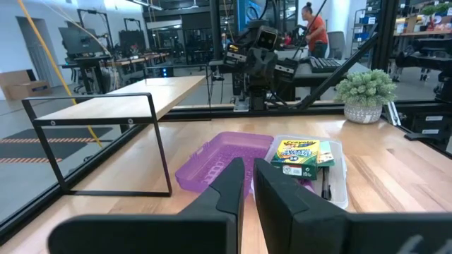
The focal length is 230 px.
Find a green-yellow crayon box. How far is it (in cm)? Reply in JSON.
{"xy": [294, 159], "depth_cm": 37.8}
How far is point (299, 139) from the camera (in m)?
0.47
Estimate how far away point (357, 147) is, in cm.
50.5
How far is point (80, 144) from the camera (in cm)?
256.0
